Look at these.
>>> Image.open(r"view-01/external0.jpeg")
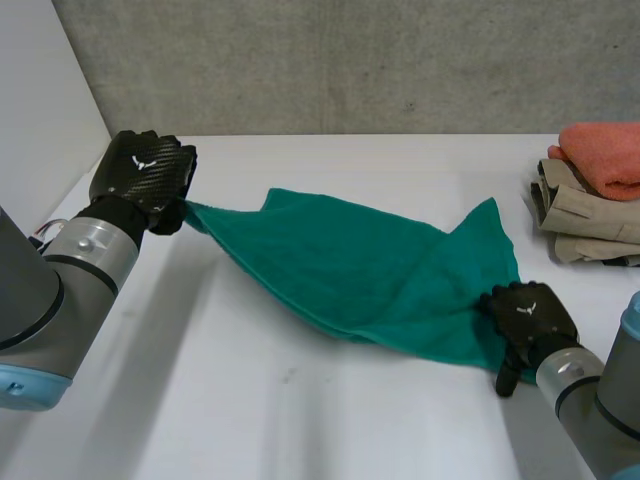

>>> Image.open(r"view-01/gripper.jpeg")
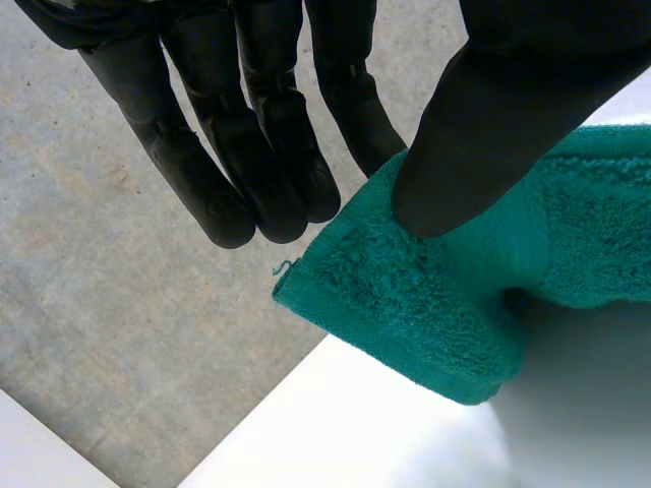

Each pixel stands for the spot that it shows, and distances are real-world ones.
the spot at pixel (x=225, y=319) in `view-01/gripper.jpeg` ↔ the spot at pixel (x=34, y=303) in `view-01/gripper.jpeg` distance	0.272 metres
